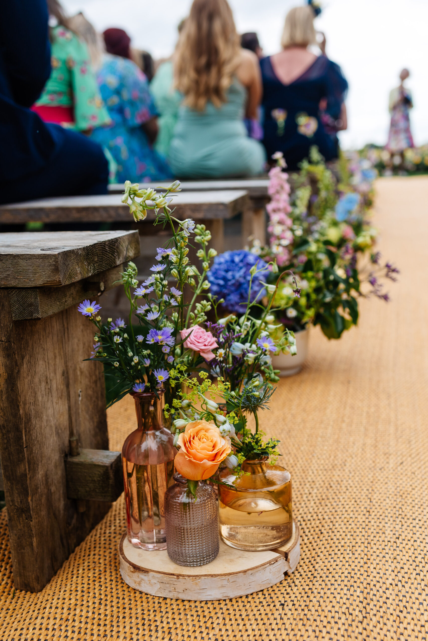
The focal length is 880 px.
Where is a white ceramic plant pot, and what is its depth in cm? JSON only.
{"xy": [294, 361], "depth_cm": 207.0}
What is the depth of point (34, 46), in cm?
173.6
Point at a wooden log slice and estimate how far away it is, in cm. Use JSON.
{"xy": [210, 575], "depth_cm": 128.5}
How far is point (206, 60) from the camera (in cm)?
259.3
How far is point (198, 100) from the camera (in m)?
2.74
